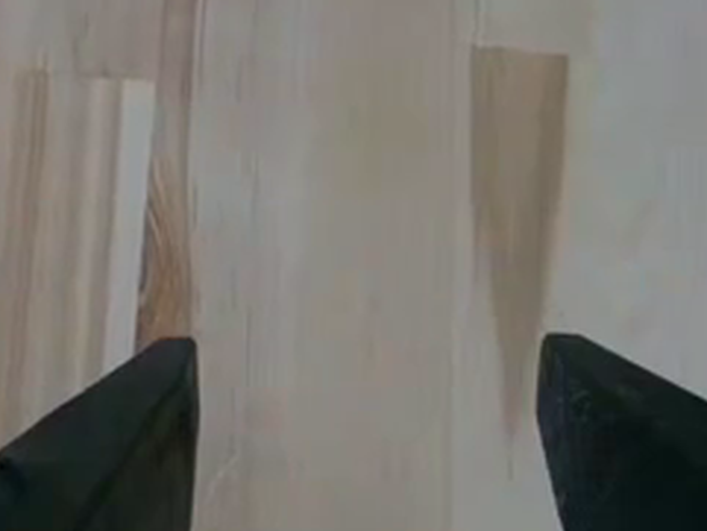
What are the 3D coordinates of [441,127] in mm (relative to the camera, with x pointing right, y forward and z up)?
(26, 287, 42)

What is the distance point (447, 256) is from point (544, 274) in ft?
0.096

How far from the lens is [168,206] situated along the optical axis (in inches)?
10.63

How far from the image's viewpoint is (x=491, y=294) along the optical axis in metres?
0.279

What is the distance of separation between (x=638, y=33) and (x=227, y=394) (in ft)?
0.561

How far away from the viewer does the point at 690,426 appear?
83 millimetres

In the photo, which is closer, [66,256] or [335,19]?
[66,256]

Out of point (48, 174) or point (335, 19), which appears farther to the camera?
point (335, 19)

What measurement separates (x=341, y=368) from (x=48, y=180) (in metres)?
0.099

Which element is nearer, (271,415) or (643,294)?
(271,415)

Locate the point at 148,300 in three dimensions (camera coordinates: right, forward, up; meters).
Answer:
(-0.058, 0.264, -0.010)

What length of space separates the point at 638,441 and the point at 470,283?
0.196 m

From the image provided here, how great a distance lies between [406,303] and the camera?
10.81 inches

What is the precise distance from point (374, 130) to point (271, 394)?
8.4cm

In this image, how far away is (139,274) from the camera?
26.5 centimetres

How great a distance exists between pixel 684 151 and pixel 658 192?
0.017 meters

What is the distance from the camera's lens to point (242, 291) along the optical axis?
268 millimetres

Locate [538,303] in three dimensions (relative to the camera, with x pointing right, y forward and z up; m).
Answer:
(0.053, 0.281, -0.011)

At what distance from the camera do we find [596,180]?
0.955ft

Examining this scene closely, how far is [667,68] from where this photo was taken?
0.303 m

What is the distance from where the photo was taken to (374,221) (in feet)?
0.913
